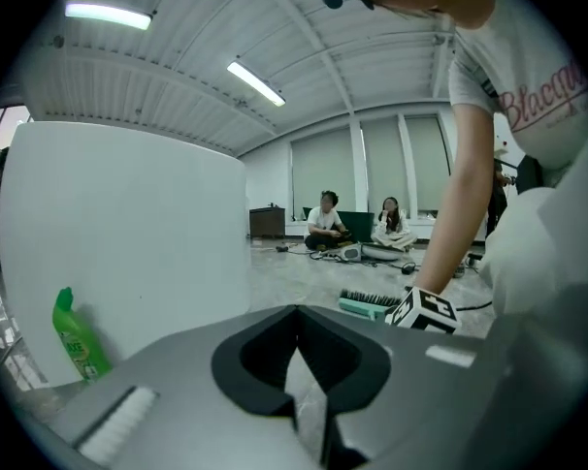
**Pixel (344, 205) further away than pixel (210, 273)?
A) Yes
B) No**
A

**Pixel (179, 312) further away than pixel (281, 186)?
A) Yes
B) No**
B

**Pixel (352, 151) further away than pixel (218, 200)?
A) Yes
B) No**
A

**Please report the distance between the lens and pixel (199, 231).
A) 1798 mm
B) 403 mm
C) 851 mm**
B

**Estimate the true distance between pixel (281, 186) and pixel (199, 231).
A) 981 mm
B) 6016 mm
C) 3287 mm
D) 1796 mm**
C

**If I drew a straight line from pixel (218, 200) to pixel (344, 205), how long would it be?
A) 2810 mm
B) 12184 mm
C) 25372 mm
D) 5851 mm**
A

